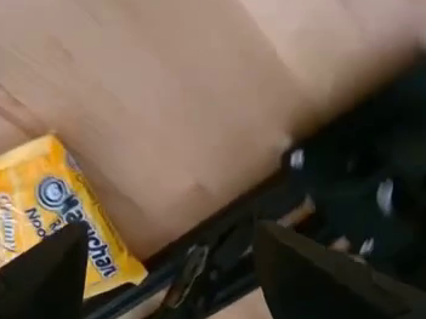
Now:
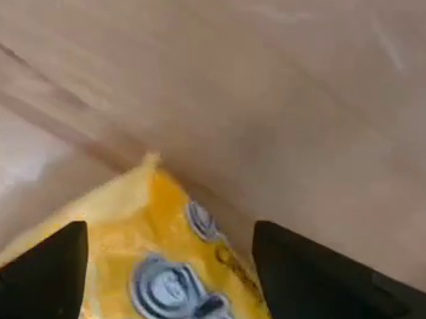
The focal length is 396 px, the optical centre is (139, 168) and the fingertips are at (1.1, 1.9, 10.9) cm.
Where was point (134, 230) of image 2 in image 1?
[40, 164]
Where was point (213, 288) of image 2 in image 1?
[74, 193]
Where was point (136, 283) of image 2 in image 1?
[39, 188]
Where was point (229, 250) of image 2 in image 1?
[82, 176]
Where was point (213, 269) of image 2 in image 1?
[74, 184]
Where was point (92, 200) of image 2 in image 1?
[21, 149]
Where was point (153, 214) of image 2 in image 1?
[50, 157]
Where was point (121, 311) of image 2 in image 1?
[30, 201]
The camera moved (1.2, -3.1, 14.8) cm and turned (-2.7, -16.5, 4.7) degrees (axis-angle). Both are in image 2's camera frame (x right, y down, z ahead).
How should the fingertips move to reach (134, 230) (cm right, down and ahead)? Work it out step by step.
Same point in image 1: (40, 164)
Lens distortion: small
With the camera's turn undone = (40, 164) rotated by (2.7, 16.5, -4.7) degrees = (155, 149)
Disparity in y = 149 − 230 = -81 px
Pixels from centre = 149 − 168 = -19 px
Depth = (focal length × move down − pixels from centre × move ahead) ÷ disparity = (396 × (-3.1) − (-19) × 14.8) ÷ (-81) = (-1227.6 − (-281.2)) ÷ (-81) = -946.4 ÷ (-81) = 11.7 cm
Right of the camera = (x − centre x) × depth ÷ focal length = (134 − 139) × 11.7 ÷ 396 = -0.1 cm
Down from the camera = (y − centre y) × depth ÷ focal length = (230 − 168) × 11.7 ÷ 396 = 1.8 cm
From the fingertips = (right, down, depth) − fingertips = (-0.1, 1.8, 11.7) − (1.1, 1.9, 10.9) = (-1.2, -0.1, 0.8) cm
Between the fingers? maybe
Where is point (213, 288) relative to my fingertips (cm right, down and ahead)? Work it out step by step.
Same point in image 1: (74, 193)
Lens distortion: small
With the camera's turn undone = (74, 193) rotated by (2.7, 16.5, -4.7) degrees = (190, 175)
Disparity in y = 175 − 288 = -113 px
Pixels from centre = 175 − 168 = 7 px
Depth = (focal length × move down − pixels from centre × move ahead) ÷ disparity = (396 × (-3.1) − 7 × 14.8) ÷ (-113) = (-1227.6 − 103.6) ÷ (-113) = -1331.2 ÷ (-113) = 11.8 cm
Right of the camera = (x − centre x) × depth ÷ focal length = (213 − 139) × 11.8 ÷ 396 = 2.2 cm
Down from the camera = (y − centre y) × depth ÷ focal length = (288 − 168) × 11.8 ÷ 396 = 3.6 cm
From the fingertips = (right, down, depth) − fingertips = (2.2, 3.6, 11.8) − (1.1, 1.9, 10.9) = (1.1, 1.7, 0.9) cm
Between the fingers? no
